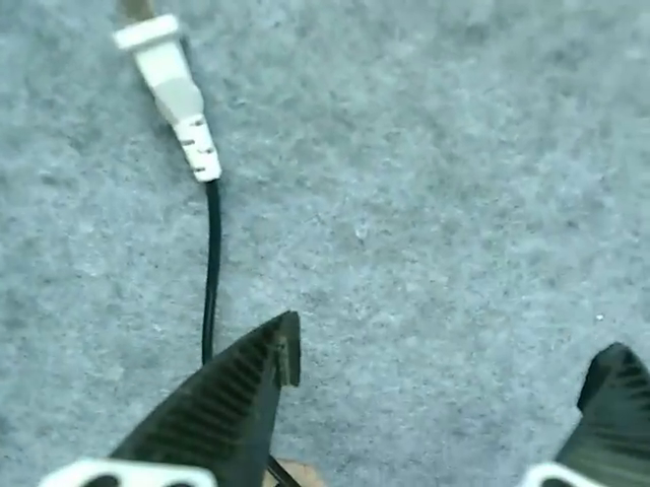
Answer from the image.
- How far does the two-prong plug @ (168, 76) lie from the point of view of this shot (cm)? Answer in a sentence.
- In this image, the depth of the two-prong plug @ (168, 76) is roughly 11.1 cm.
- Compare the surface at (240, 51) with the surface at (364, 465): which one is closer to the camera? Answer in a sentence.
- Comparing the surface at (240, 51) and the surface at (364, 465), the smaller distance from the camera belongs to the surface at (240, 51).
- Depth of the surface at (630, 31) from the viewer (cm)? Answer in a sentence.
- The depth at the surface at (630, 31) is 11.7 cm.
